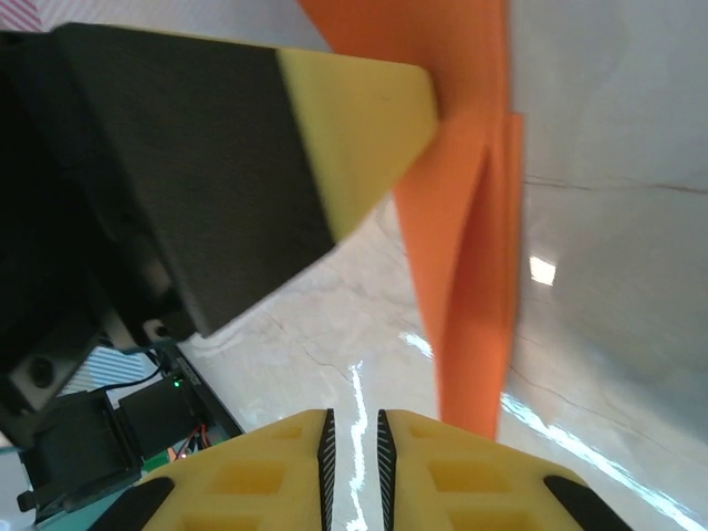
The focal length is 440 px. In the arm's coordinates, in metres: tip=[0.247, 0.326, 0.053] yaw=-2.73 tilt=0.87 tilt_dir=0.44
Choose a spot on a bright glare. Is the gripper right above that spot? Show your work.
Bright glare: pixel (542, 270)
Spot straight below the gripper: (476, 348)
Gap right in the image ≈ 0.012 m
Gap up in the image ≈ 0.028 m
Image right, in the arm's axes = (cos(yaw), sin(yaw)) = (cos(-2.73), sin(-2.73)) = (-0.916, -0.400)
Image up, in the arm's axes = (-sin(yaw), cos(yaw)) = (0.400, -0.916)
Move = gap right × image right + gap up × image up = 0.012 × (-0.916, -0.400) + 0.028 × (0.400, -0.916) = (0.000, -0.030) m
New position = tip + move = (0.247, 0.326) + (0.000, -0.030) = (0.247, 0.296) m
Distance to move = √(0.000² + (-0.030)²) = 0.030 m
Lined up (within 0.02 m)? 0.030 ≥ 0.02, so no
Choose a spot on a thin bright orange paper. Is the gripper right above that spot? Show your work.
Thin bright orange paper: pixel (458, 199)
Spot straight below the gripper: (476, 348)
Gap right in the image ≈ -0.011 m
Gap up in the image ≈ 0.040 m
Image right, in the arm's axes = (cos(yaw), sin(yaw)) = (cos(-2.73), sin(-2.73)) = (-0.916, -0.400)
Image up, in the arm's axes = (-sin(yaw), cos(yaw)) = (0.400, -0.916)
Move = gap right × image right + gap up × image up = -0.011 × (-0.916, -0.400) + 0.040 × (0.400, -0.916) = (0.026, -0.032) m
New position = tip + move = (0.247, 0.326) + (0.026, -0.032) = (0.273, 0.294) m
Distance to move = √(0.026² + (-0.032)²) = 0.041 m
Lined up (within 0.02 m)? 0.041 ≥ 0.02, so no
